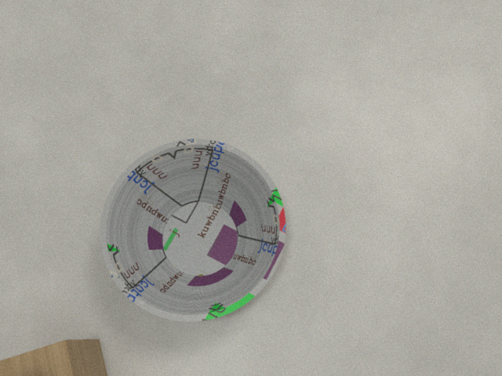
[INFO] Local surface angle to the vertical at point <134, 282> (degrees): 32
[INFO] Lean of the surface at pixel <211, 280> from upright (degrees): 33
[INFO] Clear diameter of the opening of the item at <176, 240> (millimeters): 85
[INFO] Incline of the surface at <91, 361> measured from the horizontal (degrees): 90
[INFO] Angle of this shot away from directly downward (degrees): 16
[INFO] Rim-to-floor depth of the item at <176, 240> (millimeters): 34
